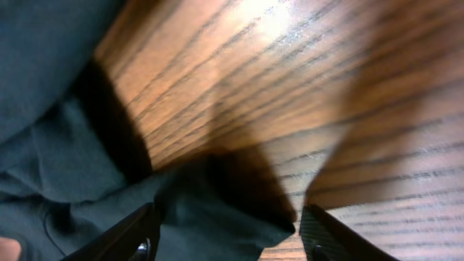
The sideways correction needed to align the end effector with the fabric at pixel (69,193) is 86 mm to the left.
